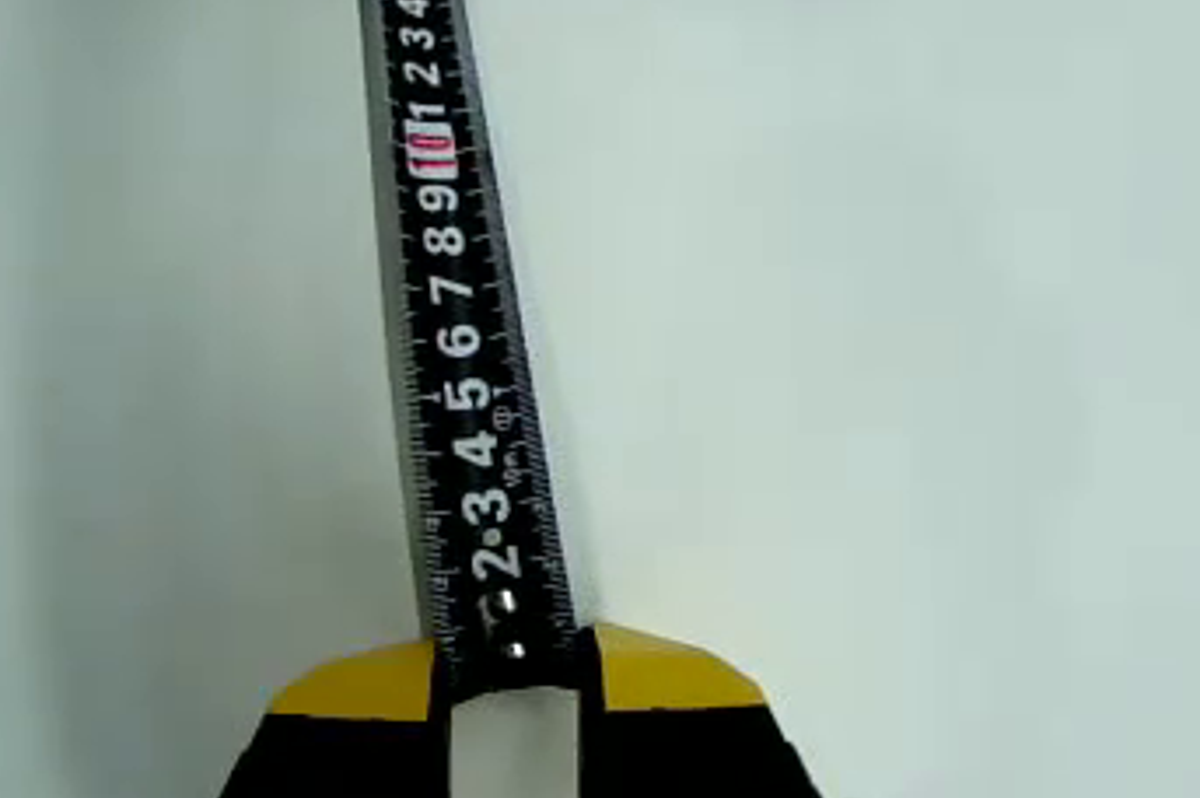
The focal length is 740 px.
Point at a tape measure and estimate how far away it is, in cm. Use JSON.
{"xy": [477, 467], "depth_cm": 12.4}
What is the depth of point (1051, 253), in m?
0.143
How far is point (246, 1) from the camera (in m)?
0.172
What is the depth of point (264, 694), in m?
0.122
